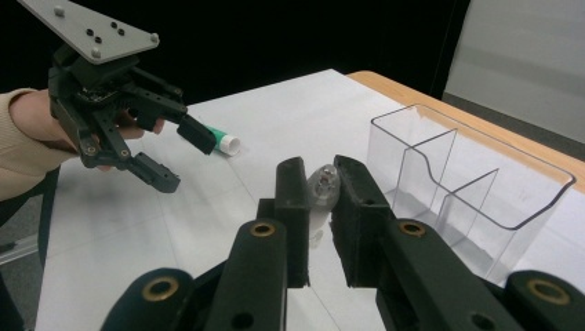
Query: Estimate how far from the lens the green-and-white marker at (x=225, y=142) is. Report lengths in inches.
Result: 15.3
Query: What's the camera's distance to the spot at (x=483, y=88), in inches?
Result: 63.7
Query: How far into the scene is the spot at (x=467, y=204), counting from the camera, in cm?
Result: 19.1
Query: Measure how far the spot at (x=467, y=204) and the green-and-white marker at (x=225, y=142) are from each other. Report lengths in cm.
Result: 28.5
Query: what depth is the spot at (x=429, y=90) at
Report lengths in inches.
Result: 52.1
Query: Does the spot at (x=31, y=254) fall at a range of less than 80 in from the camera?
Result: Yes.
